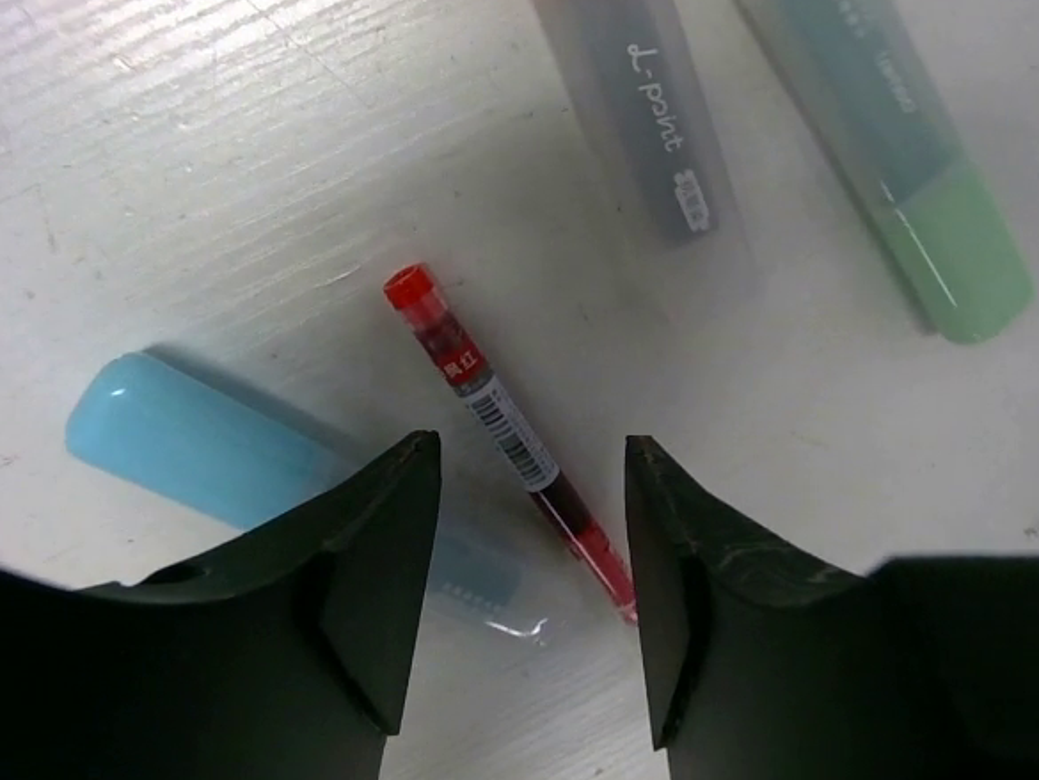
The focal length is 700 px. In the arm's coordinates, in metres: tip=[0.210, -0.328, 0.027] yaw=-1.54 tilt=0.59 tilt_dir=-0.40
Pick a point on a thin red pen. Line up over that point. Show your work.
Thin red pen: pixel (412, 292)
Where the gripper would land: (520, 430)
Gap right in the picture ≈ -0.021 m
Gap up in the picture ≈ 0.034 m
Picture right, in the arm's axes = (cos(yaw), sin(yaw)) = (cos(-1.54), sin(-1.54)) = (0.031, -1.000)
Picture up, in the arm's axes = (-sin(yaw), cos(yaw)) = (1.000, 0.031)
Move = gap right × picture right + gap up × picture up = -0.021 × (0.031, -1.000) + 0.034 × (1.000, 0.031) = (0.033, 0.022) m
Target = tip + move = (0.210, -0.328) + (0.033, 0.022) = (0.243, -0.306) m
Length of the move = √(0.033² + 0.022²) = 0.040 m
Already lined up (within 0.02 m)? 0.040 ≥ 0.02, so no
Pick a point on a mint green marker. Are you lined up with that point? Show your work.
Mint green marker: pixel (823, 13)
Where the gripper would land: (520, 430)
Gap right in the picture ≈ 0.062 m
Gap up in the picture ≈ 0.086 m
Picture right, in the arm's axes = (cos(yaw), sin(yaw)) = (cos(-1.54), sin(-1.54)) = (0.031, -1.000)
Picture up, in the arm's axes = (-sin(yaw), cos(yaw)) = (1.000, 0.031)
Move = gap right × picture right + gap up × picture up = 0.062 × (0.031, -1.000) + 0.086 × (1.000, 0.031) = (0.088, -0.059) m
Target = tip + move = (0.210, -0.328) + (0.088, -0.059) = (0.298, -0.387) m
Length of the move = √(0.088² + (-0.059)²) = 0.106 m
Lined up (within 0.02 m)? 0.106 ≥ 0.02, so no
